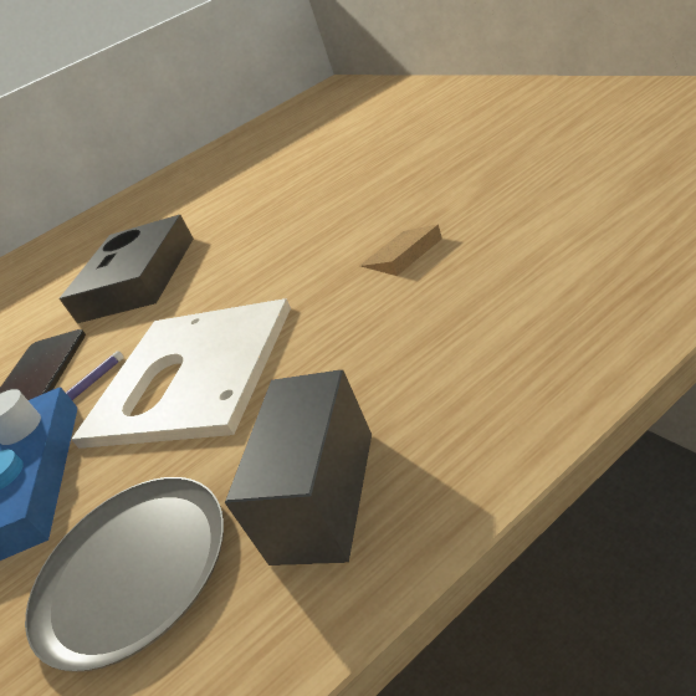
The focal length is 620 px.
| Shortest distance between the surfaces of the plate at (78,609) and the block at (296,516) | 0.032 m |
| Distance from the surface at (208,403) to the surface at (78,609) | 0.174 m |
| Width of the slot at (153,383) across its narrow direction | 0.040 m |
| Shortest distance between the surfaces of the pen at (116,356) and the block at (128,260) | 0.095 m |
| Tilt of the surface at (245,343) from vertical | 90 degrees |
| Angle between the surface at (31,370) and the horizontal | 0 degrees |
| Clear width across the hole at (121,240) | 0.053 m |
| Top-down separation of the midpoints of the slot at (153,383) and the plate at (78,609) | 0.191 m |
